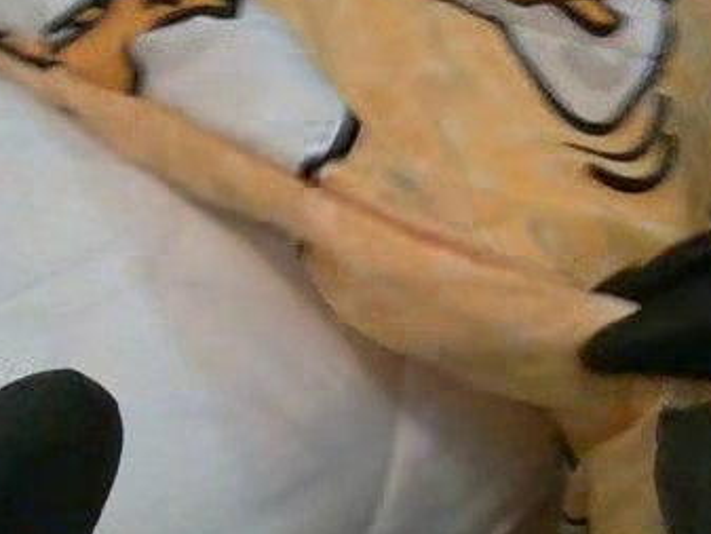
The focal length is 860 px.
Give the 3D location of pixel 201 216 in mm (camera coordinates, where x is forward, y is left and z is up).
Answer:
(336, 60, 19)

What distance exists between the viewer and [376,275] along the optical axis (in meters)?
0.28

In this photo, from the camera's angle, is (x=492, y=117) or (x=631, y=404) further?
(x=492, y=117)

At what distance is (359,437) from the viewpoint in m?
0.30

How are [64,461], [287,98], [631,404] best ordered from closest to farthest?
1. [64,461]
2. [631,404]
3. [287,98]

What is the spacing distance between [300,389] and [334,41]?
0.16m

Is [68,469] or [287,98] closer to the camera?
[68,469]

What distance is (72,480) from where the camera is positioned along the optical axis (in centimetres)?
8.5

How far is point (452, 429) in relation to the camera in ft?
1.05

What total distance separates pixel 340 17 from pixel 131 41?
95 millimetres

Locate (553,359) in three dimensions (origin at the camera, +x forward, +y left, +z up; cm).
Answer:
(26.1, -5.9, -2.8)

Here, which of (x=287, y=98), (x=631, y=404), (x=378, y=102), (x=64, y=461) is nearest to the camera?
(x=64, y=461)

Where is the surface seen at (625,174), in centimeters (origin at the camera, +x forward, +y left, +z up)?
(34.1, -10.2, 3.4)

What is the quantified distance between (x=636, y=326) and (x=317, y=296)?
12.1 centimetres

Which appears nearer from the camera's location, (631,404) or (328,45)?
(631,404)

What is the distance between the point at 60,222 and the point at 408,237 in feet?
0.47

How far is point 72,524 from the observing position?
0.278ft

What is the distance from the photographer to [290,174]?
28.8cm

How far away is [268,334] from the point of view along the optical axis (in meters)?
0.31

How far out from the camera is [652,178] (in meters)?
0.34

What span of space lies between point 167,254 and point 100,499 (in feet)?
0.76

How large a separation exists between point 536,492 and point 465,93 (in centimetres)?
16.7

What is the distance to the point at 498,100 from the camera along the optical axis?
0.36m
